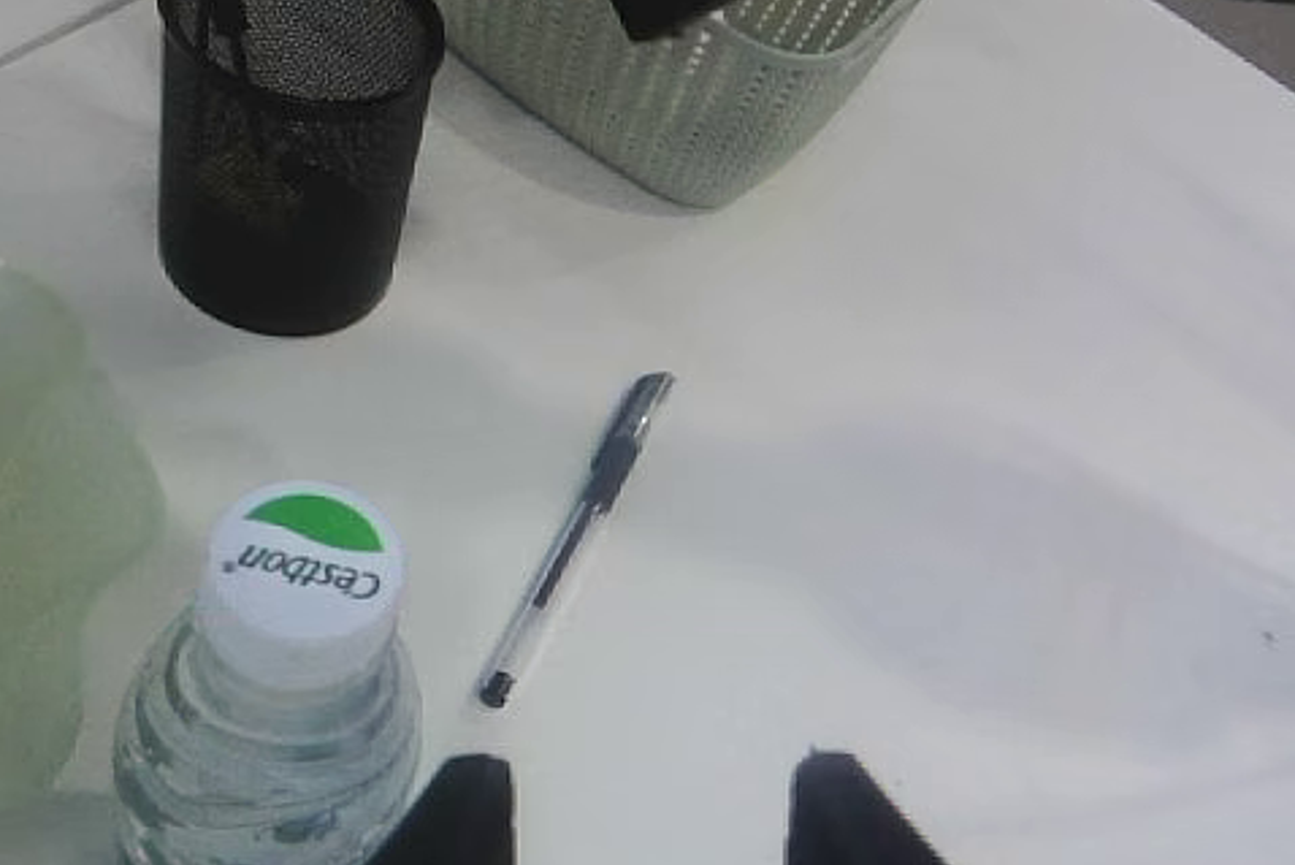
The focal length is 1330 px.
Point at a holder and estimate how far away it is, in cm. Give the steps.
Position in the image: (299, 126)
Edge pixels: (160, 96), (416, 155)
Span in pixels = sqrt((416 - 160)^2 + (155 - 96)^2) = 263 px
Actual span: about 7.7 cm
Depth = focal length * actual span / span in pixels = 1330 * 7.7 / 263 = 38.9 cm
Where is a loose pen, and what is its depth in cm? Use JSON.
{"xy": [575, 540], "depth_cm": 44.7}
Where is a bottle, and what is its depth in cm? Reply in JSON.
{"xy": [277, 733], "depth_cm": 22.8}
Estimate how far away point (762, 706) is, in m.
0.437
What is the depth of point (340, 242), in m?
0.432
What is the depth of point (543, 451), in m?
0.467
